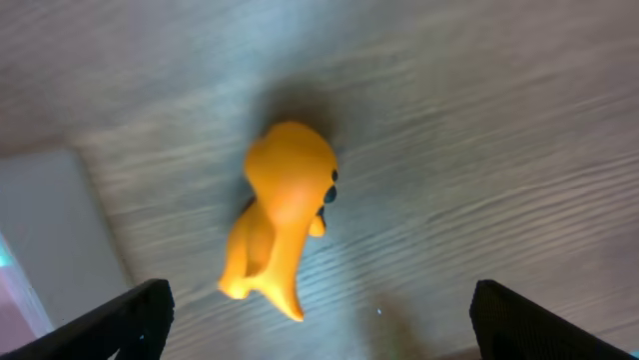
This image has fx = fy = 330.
farther from viewpoint the orange toy at <280, 216> vs point <546, 167>: Point <546, 167>.
the orange toy at <280, 216> to point <91, 124> straight line: 16.7 cm.
distance from camera to point <91, 124>: 24.9 cm.
point <525, 46> camera distance: 25.2 cm.
depth to point <470, 269>: 32.5 cm.
depth of point <236, 337>: 33.4 cm.
